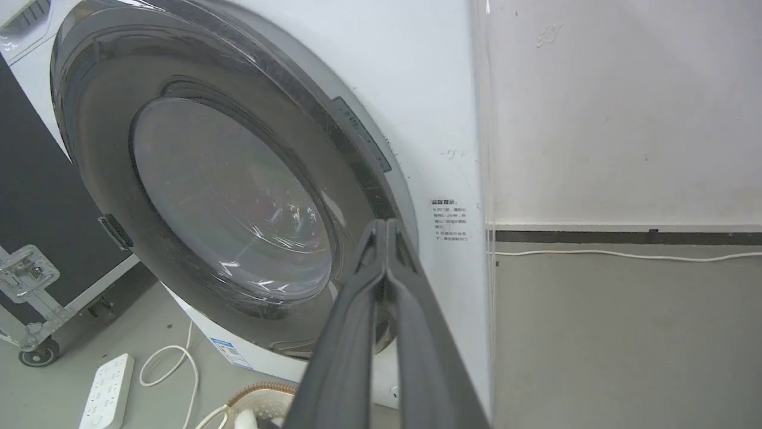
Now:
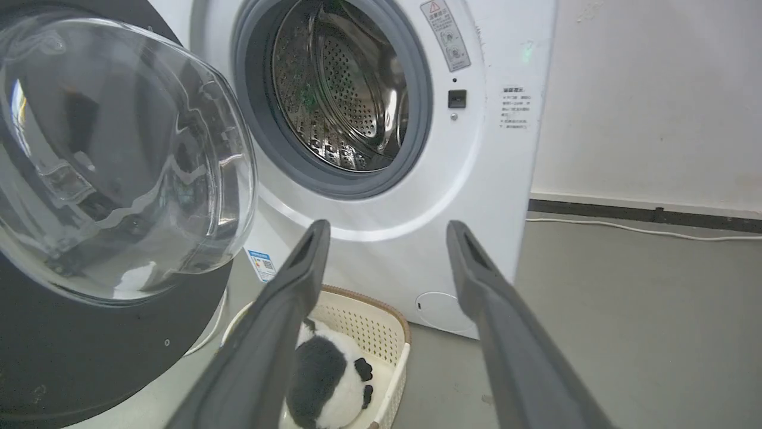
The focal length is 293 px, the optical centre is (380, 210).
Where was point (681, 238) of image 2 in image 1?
[681, 261]
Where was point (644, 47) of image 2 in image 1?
[614, 67]
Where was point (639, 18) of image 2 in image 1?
[604, 37]
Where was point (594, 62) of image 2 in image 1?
[560, 87]
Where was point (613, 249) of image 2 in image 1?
[608, 283]
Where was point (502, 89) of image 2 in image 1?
[430, 201]
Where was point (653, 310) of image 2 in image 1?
[658, 360]
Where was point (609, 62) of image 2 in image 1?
[577, 86]
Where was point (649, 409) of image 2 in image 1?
out of view
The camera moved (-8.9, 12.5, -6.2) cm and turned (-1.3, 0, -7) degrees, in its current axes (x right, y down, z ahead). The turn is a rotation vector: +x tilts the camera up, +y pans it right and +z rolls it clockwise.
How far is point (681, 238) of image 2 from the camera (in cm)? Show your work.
Match in image 1: (681, 261)
Lens distortion: too large to triangulate
Depth by eye: about 75.7 cm
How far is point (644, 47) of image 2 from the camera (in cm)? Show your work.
Match in image 1: (614, 67)
Lens distortion: too large to triangulate
Depth by eye: about 63.4 cm
